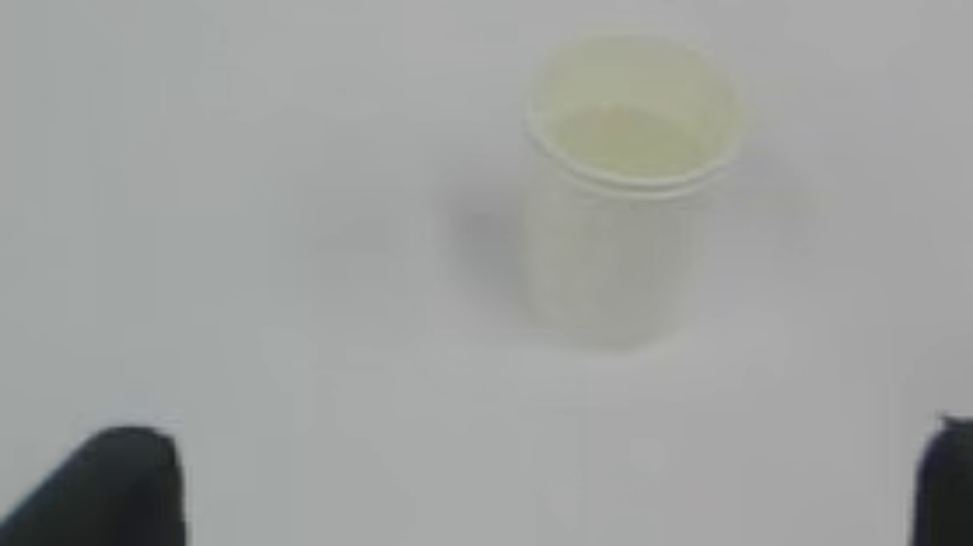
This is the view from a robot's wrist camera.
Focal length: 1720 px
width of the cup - 5.5 cm
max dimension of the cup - 9.8 cm
